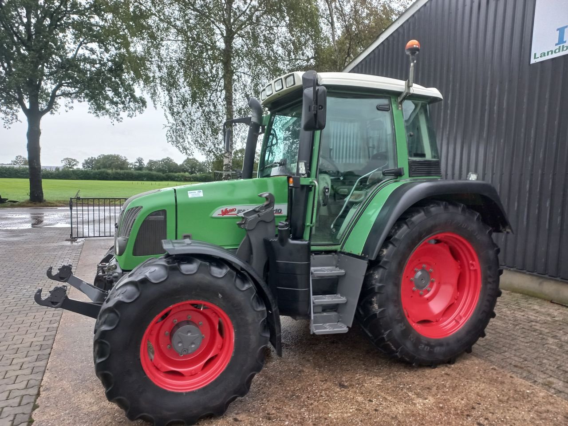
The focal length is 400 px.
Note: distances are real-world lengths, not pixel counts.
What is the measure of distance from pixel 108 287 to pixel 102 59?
2070 cm

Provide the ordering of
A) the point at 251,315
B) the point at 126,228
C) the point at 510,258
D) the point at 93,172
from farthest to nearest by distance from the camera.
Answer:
1. the point at 93,172
2. the point at 510,258
3. the point at 126,228
4. the point at 251,315

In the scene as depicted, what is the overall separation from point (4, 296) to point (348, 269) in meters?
5.14

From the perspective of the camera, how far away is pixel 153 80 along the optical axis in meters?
14.4

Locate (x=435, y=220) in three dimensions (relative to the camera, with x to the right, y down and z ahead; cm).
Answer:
(124, 6, 331)

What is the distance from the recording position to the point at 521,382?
3.18m

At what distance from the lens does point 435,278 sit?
12.1ft

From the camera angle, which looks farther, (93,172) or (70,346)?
(93,172)

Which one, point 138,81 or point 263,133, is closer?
point 263,133

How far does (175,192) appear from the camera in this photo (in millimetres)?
3160

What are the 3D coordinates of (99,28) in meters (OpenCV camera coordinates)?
(-9.12, -9.14, 20.00)

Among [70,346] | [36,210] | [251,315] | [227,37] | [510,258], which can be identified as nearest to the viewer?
[251,315]

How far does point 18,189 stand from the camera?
111ft

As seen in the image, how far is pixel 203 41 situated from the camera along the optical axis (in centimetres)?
1416

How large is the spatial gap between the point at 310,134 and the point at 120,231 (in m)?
1.83

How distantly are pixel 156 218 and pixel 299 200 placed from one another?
1.11m

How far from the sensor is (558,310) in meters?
5.05

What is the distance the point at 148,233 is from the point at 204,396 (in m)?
1.26

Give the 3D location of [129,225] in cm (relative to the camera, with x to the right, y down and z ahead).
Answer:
(-124, 10, 323)

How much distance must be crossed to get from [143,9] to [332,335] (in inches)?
536

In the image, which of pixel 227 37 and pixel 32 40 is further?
pixel 32 40

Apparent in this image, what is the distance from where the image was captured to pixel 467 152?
659cm

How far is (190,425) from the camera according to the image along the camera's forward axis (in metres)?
2.63
